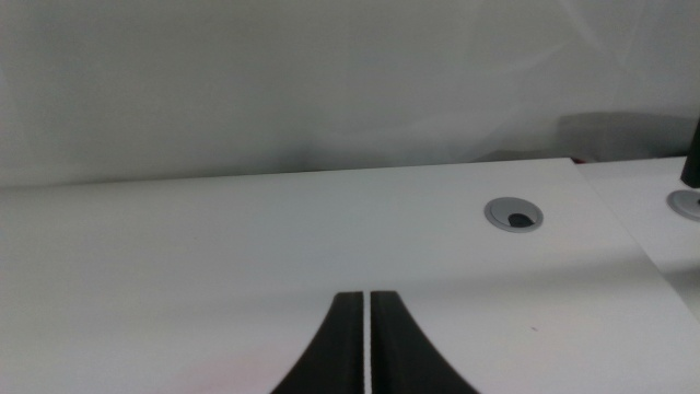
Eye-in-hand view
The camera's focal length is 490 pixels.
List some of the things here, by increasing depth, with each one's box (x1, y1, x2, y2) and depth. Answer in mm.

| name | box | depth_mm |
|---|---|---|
| black object | [680, 120, 700, 188] | 381 |
| gray cable grommet | [485, 197, 544, 233] | 504 |
| gray cable grommet | [667, 190, 700, 221] | 528 |

